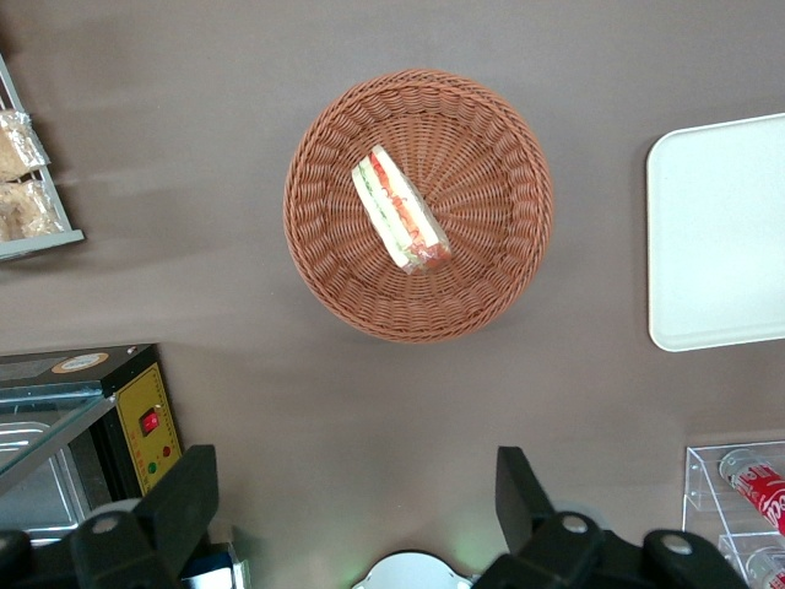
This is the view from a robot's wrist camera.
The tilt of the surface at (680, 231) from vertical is 90°.
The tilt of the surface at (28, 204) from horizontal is 14°.
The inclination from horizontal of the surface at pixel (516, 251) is 62°.
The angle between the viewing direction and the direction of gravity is 15°.
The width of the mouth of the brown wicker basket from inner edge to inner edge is 27 centimetres.
